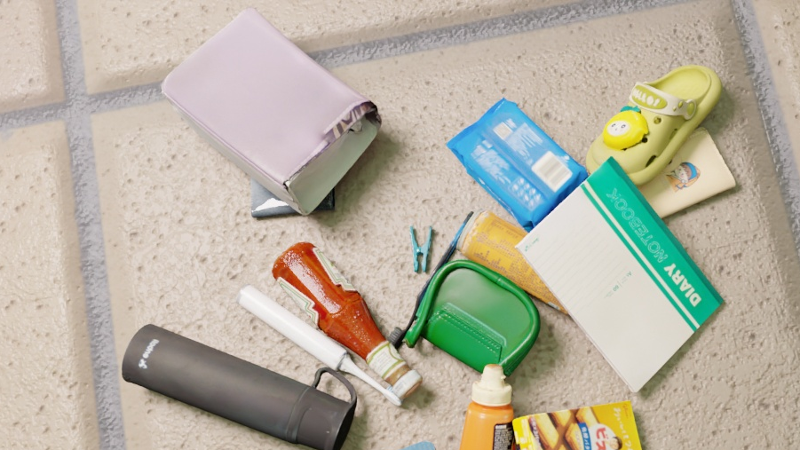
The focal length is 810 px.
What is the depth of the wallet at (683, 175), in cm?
92.7
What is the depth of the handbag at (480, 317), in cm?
88.1
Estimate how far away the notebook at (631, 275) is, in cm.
86.9
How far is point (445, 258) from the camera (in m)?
0.91
